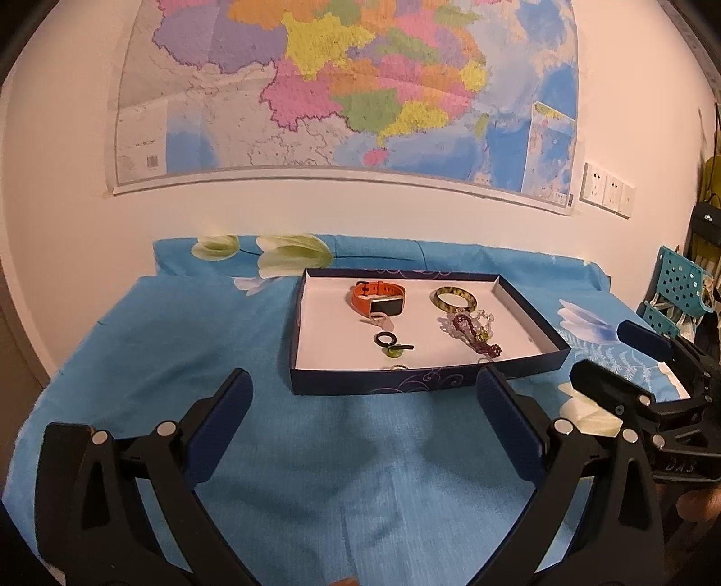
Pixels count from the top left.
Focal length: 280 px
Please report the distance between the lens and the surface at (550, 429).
The camera is 61 millimetres from the surface at (550, 429).
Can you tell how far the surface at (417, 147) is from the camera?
About 385 millimetres.
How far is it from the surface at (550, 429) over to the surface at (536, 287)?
Roughly 458 millimetres in a straight line.
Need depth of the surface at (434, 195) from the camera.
427 millimetres or so.
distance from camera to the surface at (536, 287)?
It's roughly 435 millimetres from the lens.
